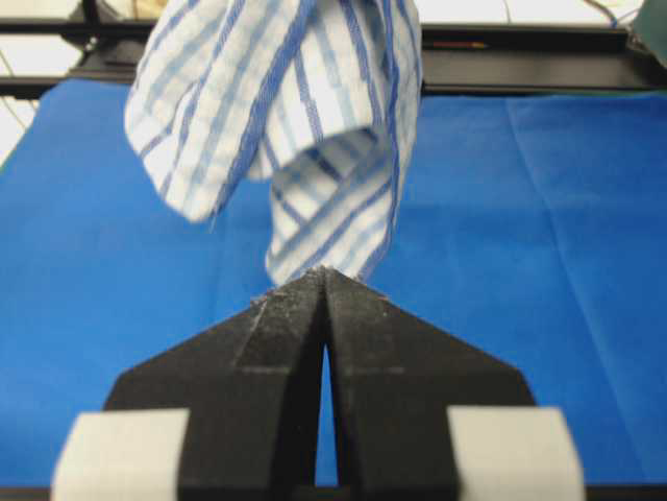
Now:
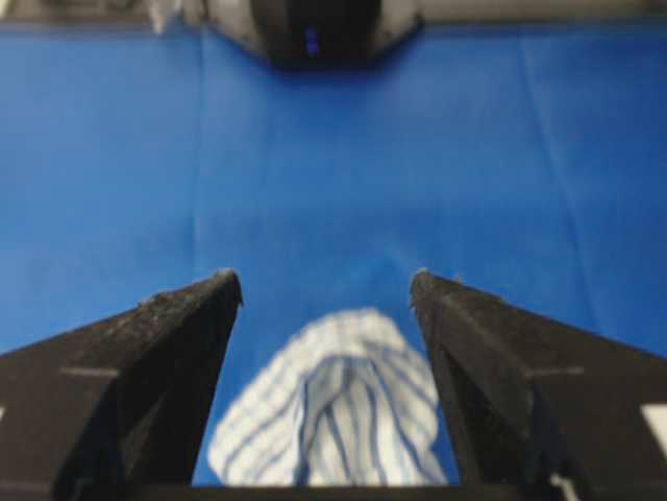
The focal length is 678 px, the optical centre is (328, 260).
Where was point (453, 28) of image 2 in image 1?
[451, 95]
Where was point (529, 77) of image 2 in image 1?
[515, 128]
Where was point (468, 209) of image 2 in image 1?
[463, 215]
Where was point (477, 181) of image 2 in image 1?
[471, 196]
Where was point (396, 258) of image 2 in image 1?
[401, 247]
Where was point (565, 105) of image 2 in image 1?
[545, 147]
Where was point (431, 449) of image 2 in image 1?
hidden
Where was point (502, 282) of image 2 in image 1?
[492, 265]
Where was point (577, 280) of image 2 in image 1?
[557, 265]
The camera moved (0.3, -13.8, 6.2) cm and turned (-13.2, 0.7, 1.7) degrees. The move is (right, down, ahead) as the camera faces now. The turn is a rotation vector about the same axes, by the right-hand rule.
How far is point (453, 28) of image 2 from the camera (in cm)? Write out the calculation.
Match in image 1: (451, 95)
Lens distortion: small
With the camera's turn undone = (451, 95) rotated by (13.2, -0.7, -1.7) degrees = (445, -87)
Shift in y = -87 − 28 = -115 px
Pixels from centre = -87 − 260 = -347 px
Depth = (focal length × move down − pixels from centre × move ahead) ÷ shift = (678 × (-13.8) − (-347) × 6.2) ÷ (-115) = (-9356.4 − (-2151.4)) ÷ (-115) = -7205 ÷ (-115) = 62.7 cm
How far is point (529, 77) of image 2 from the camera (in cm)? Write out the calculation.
Match in image 1: (515, 128)
Lens distortion: small
With the camera's turn undone = (515, 128) rotated by (13.2, -0.7, -1.7) degrees = (513, -50)
Shift in y = -50 − 77 = -127 px
Pixels from centre = -50 − 260 = -310 px
Depth = (focal length × move down − pixels from centre × move ahead) ÷ shift = (678 × (-13.8) − (-310) × 6.2) ÷ (-127) = (-9356.4 − (-1922)) ÷ (-127) = -7434.4 ÷ (-127) = 58.5 cm
